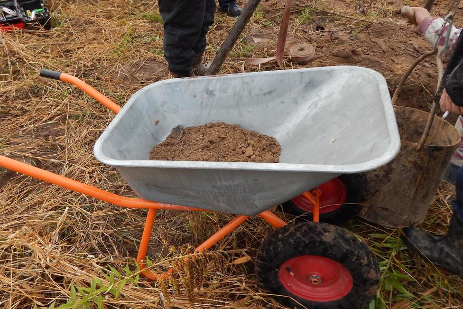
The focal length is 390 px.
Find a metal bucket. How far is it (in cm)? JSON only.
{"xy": [410, 172], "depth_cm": 125.0}
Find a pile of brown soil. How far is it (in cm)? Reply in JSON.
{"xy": [217, 145], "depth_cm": 133.7}
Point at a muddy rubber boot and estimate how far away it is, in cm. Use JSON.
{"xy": [455, 246], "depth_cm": 128.1}
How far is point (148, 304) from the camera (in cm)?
122.2
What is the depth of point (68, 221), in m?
1.58
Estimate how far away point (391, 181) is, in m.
1.29
